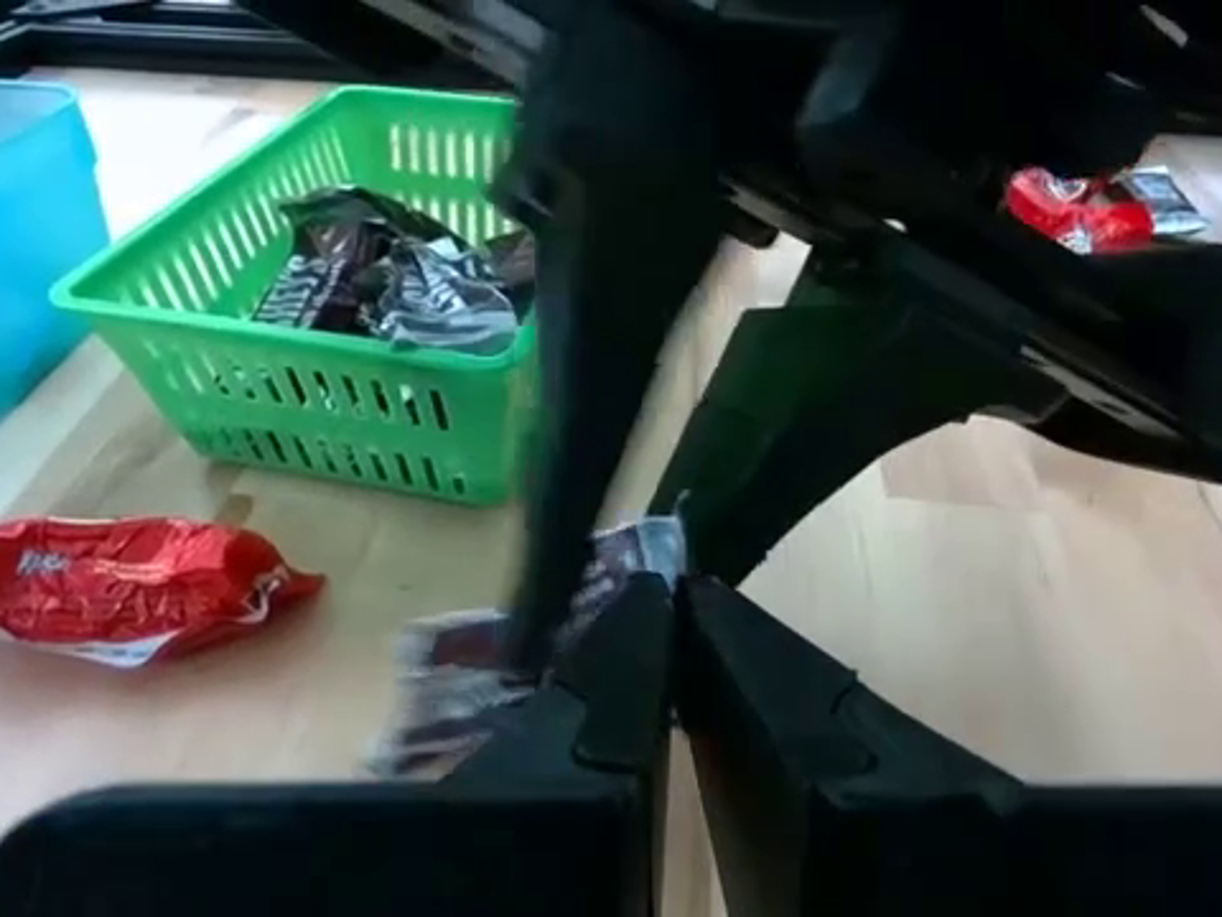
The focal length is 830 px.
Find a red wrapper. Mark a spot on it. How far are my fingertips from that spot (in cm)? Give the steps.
Where the fingertips would meet: at (679, 610), depth ≈ 11.0 cm
Red wrapper: at (133, 589), depth ≈ 17.3 cm
Ahead = object depth - fingertip depth = 17.3 - 11.0 = 6.3 cm
Right of the fingertips ≈ -10.9 cm
Down from the fingertips ≈ 0.7 cm
Distance = sqrt(ahead^2 + right^2 + down^2) = sqrt(6.3^2 + (-10.9)^2 + 0.7^2) = 12.6 cm
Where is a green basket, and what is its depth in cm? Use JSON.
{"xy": [327, 406], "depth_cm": 19.3}
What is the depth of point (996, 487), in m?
0.226
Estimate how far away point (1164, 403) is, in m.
0.119
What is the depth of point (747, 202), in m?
0.122
